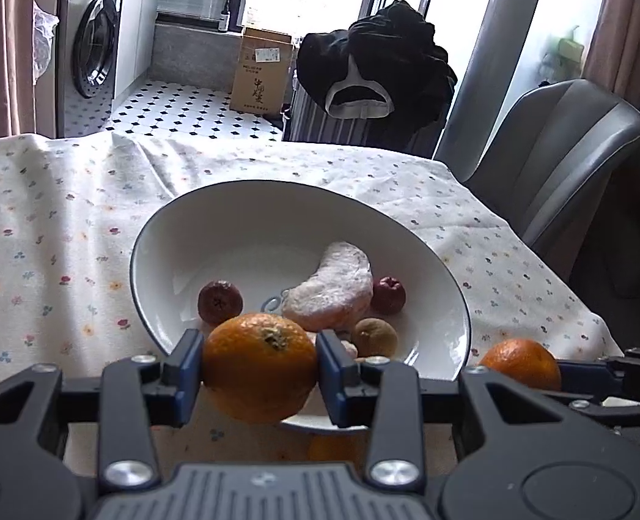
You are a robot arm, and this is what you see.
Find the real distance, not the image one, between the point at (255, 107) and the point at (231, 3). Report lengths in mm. 729 mm
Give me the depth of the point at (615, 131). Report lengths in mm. 839 mm
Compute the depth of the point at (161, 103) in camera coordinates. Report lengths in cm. 228.0 cm
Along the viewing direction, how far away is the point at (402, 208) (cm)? 44.5 cm
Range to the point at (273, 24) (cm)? 255.2 cm
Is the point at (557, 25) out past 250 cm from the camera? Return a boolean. false
